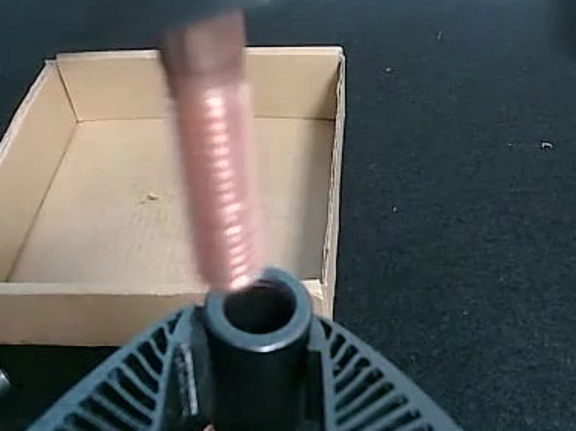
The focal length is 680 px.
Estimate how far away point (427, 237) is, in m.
0.308
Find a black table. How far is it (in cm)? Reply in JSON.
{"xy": [522, 242], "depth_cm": 30.2}
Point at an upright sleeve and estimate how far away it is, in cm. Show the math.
Pixel: (256, 392)
Edge pixels: (210, 368), (308, 354)
Size in the image = √((308 − 210)² + (368 − 354)²) = 99 px
True size ≈ 1.8 cm
Depth = focal length × true size ÷ size in the image = 680 × 1.8 ÷ 99 = 12.4 cm
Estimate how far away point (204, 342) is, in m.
0.124
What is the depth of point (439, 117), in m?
0.369
